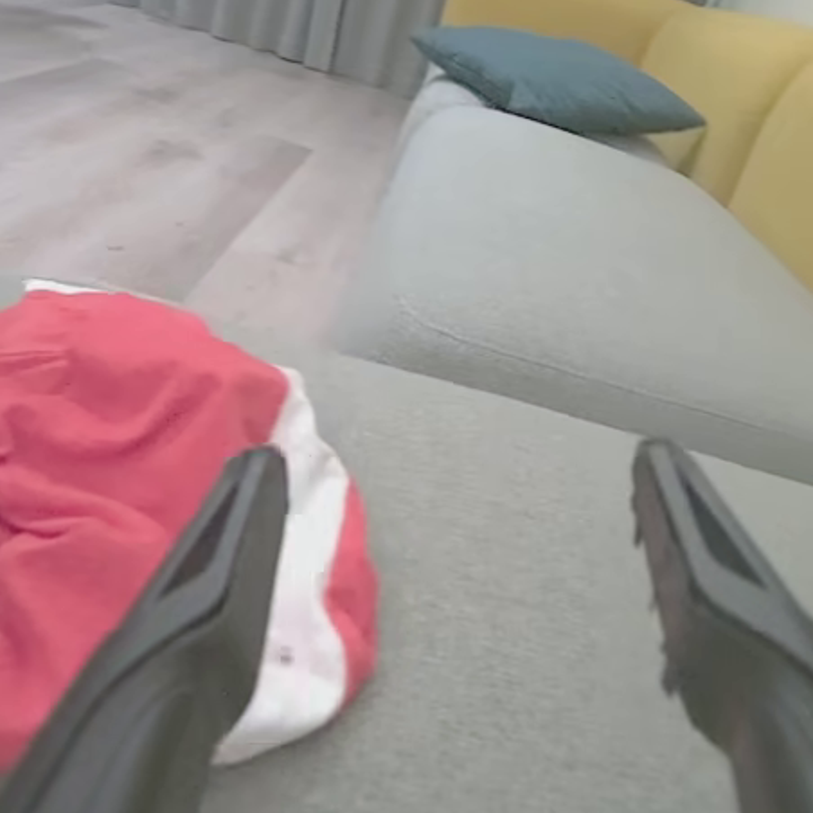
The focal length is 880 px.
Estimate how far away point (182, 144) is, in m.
2.089
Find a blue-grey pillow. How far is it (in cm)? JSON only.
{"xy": [545, 80], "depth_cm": 169.2}
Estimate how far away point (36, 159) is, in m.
1.698
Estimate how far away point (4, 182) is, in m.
1.549
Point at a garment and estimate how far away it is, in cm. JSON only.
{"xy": [89, 398], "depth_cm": 29.3}
